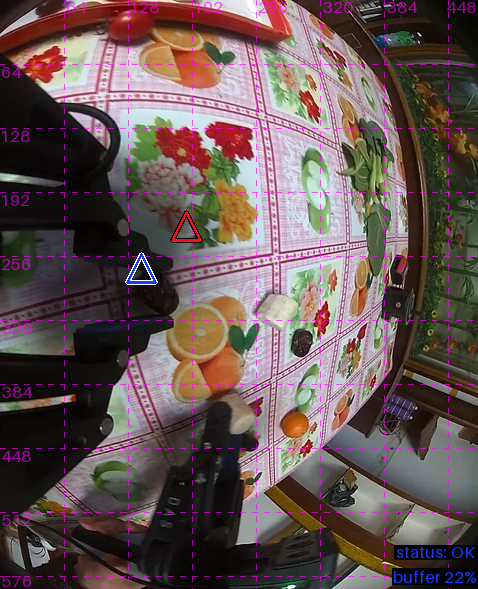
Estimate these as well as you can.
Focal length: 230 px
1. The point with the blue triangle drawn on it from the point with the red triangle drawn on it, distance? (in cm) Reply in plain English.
The straight-line distance between the point with the blue triangle drawn on it and the point with the red triangle drawn on it is 4.6 cm.
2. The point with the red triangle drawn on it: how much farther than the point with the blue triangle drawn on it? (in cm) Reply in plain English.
The distance from the camera to the point with the red triangle drawn on it exceeds that to the point with the blue triangle drawn on it by 3.2 cm.
